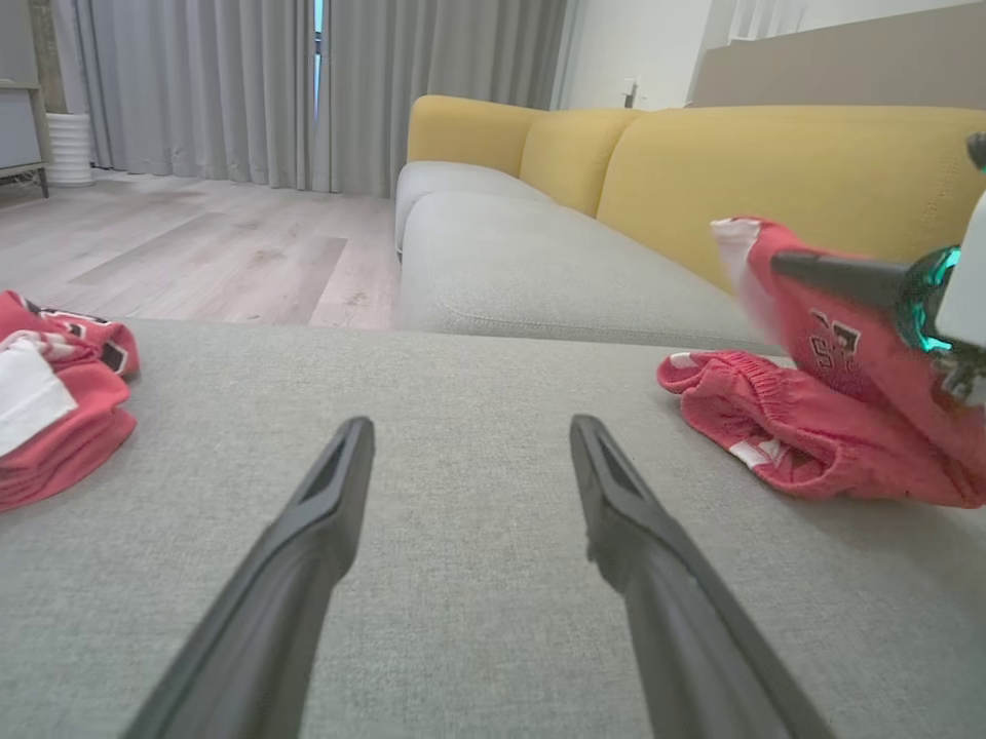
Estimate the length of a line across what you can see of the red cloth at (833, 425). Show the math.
Physical size ≈ 9.9 cm
Edge pixels: (785, 491), (899, 338)
Apparent size = √((899 − 785)² + (491 − 338)²) = 191 px
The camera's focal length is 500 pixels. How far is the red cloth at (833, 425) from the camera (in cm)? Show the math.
Distance = focal length × physical size / apparent size = 500 × 9.9 / 191 = 25.9 cm
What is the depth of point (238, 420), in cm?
29.0
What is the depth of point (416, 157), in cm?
275.2
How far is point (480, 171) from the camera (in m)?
2.270
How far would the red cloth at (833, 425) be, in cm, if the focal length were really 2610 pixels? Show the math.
Distance = focal length × physical size / apparent size = 2610 × 9.9 / 191 = 135.3 cm
